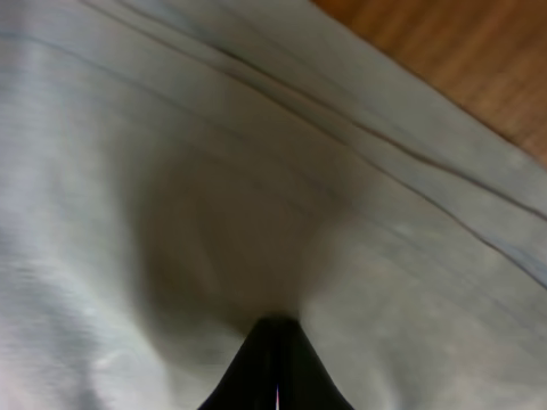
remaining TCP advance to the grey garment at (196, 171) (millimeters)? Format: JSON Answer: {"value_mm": 6}
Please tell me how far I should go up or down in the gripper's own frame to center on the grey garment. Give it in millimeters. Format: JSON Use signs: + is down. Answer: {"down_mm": -43}
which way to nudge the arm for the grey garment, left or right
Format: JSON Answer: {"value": "left"}
